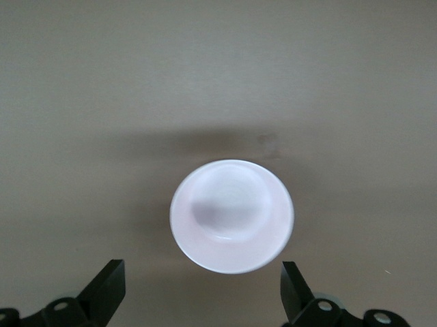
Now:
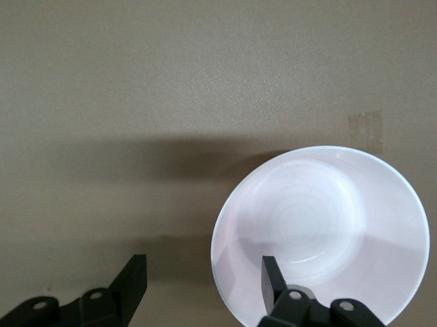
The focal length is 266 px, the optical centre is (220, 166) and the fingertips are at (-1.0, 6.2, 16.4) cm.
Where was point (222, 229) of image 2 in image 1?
[178, 202]
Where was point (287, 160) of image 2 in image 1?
[222, 164]
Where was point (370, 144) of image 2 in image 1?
[270, 152]
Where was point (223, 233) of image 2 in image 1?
[179, 205]
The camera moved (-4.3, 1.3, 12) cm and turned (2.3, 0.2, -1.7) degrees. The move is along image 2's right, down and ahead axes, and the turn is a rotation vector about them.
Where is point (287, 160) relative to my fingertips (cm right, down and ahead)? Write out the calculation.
Same point in image 1: (222, 164)
Lens distortion: small
Without the rotation = (222, 164) rotated by (-2.3, -0.2, 1.7) degrees = (221, 175)
Disparity in x = 221 - 287 = -66 px
Pixels from centre = 221 - 220 = 1 px
Depth = (focal length * move right - pixels from centre * move ahead) / disparity = (266 * (-4.3) - 1 * 12) / (-66) = (-1143.8 - 12) / (-66) = -1155.8 / (-66) = 17.5 cm
Right of the camera = (x - centre x) * depth / focal length = (287 - 220) * 17.5 / 266 = 4.4 cm
Down from the camera = (y - centre y) * depth / focal length = (160 - 166) * 17.5 / 266 = -0.4 cm
Offset = (right, down, depth) - fingertips = (4.4, -0.4, 17.5) - (-1.0, 6.2, 16.4) = (5.4, -6.6, 1.1) cm
Is that point where the fingertips would close? no
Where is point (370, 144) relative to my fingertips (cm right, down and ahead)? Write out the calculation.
Same point in image 1: (270, 152)
Lens distortion: small
Without the rotation = (270, 152) rotated by (-2.3, -0.2, 1.7) degrees = (269, 164)
Disparity in x = 269 - 370 = -101 px
Pixels from centre = 269 - 220 = 49 px
Depth = (focal length * move right - pixels from centre * move ahead) / disparity = (266 * (-4.3) - 49 * 12) / (-101) = (-1143.8 - 588) / (-101) = -1731.8 / (-101) = 17.1 cm
Right of the camera = (x - centre x) * depth / focal length = (370 - 220) * 17.1 / 266 = 9.6 cm
Down from the camera = (y - centre y) * depth / focal length = (144 - 166) * 17.1 / 266 = -1.4 cm
Offset = (right, down, depth) - fingertips = (9.6, -1.4, 17.1) - (-1.0, 6.2, 16.4) = (10.6, -7.6, 0.7) cm
Is that point where the fingertips would close? no
